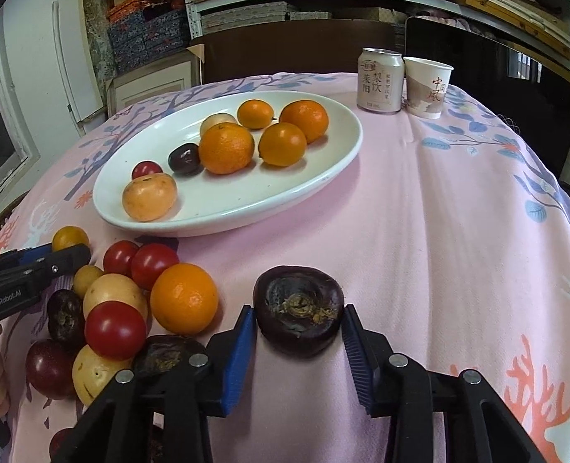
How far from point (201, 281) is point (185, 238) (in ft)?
0.22

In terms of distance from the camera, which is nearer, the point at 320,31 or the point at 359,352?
the point at 359,352

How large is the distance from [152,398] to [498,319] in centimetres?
16.5

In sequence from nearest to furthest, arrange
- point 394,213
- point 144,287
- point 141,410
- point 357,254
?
point 141,410 < point 144,287 < point 357,254 < point 394,213

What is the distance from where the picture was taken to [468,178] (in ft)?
0.61

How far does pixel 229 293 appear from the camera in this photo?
143 mm

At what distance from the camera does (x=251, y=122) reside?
10.35 inches

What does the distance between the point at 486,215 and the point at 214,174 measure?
22.8 cm

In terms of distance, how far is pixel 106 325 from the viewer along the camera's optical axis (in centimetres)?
8.6

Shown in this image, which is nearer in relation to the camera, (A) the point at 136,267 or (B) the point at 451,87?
(A) the point at 136,267

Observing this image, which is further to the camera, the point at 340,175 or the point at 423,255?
the point at 340,175

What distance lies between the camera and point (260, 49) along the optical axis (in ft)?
2.93

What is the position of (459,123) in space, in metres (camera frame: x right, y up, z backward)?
(0.240, 0.158, -0.275)

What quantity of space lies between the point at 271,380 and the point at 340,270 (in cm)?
7.3

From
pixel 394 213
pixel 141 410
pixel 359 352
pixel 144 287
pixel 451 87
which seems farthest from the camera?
pixel 451 87

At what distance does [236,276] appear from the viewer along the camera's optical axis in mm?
150

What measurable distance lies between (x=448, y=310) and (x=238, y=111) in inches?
10.67

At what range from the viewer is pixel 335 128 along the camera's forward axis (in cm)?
23.3

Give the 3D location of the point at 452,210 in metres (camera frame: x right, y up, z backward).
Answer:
(0.125, 0.018, -0.163)

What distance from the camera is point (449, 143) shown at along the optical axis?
234mm

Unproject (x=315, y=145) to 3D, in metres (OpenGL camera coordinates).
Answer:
(0.029, 0.082, -0.234)

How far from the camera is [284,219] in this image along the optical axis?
17.8 cm

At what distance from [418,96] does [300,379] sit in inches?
14.08
